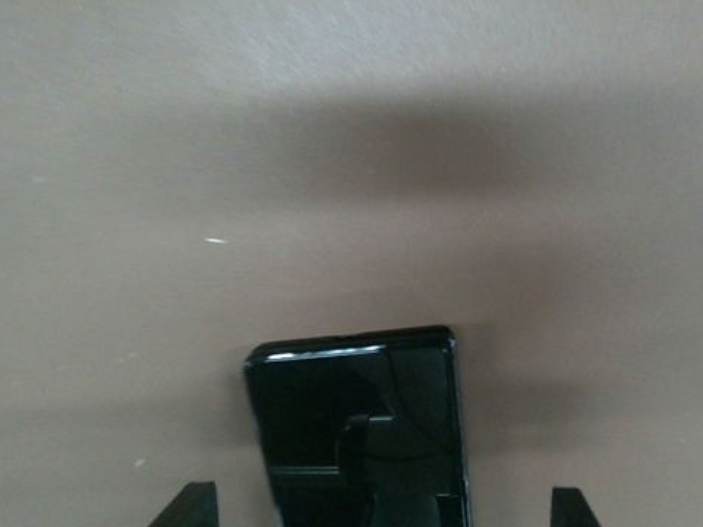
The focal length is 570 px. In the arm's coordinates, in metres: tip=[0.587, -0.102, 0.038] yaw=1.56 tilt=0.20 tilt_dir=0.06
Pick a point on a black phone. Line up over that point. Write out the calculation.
Black phone: at (356, 412)
Spot straight below the gripper: (393, 434)
Gap right in the picture ≈ -0.012 m
Gap up in the picture ≈ 0.009 m
Picture right, in the arm's axes = (cos(yaw), sin(yaw)) = (cos(1.56), sin(1.56)) = (0.011, 1.000)
Picture up, in the arm's axes = (-sin(yaw), cos(yaw)) = (-1.000, 0.011)
Move = gap right × picture right + gap up × picture up = -0.012 × (0.011, 1.000) + 0.009 × (-1.000, 0.011) = (-0.009, -0.012) m
Goal = tip + move = (0.587, -0.102) + (-0.009, -0.012) = (0.578, -0.114) m
Length of the move = √((-0.009)² + (-0.012)²) = 0.015 m
Lined up to begin with (within 0.02 m)? 0.015 < 0.02, so yes
